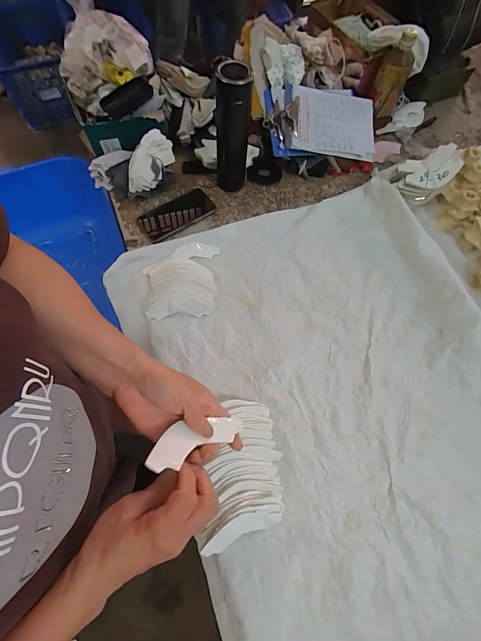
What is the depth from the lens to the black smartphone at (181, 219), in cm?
63.0
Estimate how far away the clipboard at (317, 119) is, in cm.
67.8
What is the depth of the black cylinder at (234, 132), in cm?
57.7
